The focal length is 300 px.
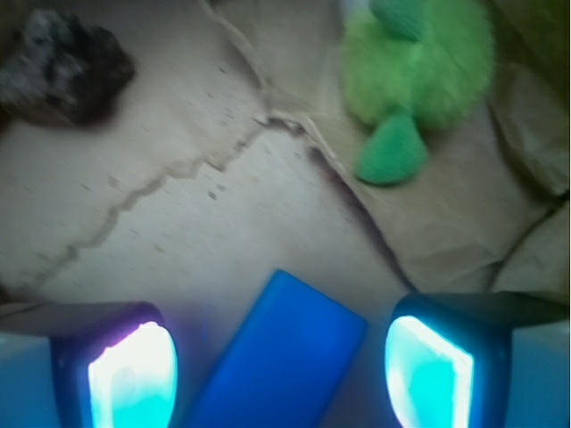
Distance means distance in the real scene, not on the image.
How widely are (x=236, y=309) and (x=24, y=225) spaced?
0.08 meters

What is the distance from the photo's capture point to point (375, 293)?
3.67 inches

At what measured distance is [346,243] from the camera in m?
0.10

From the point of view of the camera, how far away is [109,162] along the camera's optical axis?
9.8 centimetres

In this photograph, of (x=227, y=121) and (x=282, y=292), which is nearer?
(x=282, y=292)

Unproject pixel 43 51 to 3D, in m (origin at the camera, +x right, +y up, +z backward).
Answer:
(-0.062, 0.045, -0.072)

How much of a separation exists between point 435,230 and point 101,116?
4.60 inches

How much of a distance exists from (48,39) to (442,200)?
0.398ft

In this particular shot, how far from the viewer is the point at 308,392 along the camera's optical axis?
0.08 m

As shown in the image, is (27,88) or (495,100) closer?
(27,88)

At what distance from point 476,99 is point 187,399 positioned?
11.6cm

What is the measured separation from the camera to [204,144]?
0.10 m

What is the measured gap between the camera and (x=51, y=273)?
9.0 centimetres

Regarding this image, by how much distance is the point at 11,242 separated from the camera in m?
0.09

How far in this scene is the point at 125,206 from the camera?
0.10 metres

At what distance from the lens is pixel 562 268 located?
0.257 ft

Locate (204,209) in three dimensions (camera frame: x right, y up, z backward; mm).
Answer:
(-22, 2, -97)

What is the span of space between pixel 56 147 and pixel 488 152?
6.04 inches

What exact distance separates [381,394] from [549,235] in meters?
0.07

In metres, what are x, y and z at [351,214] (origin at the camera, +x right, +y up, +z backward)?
(0.027, 0.001, -0.098)
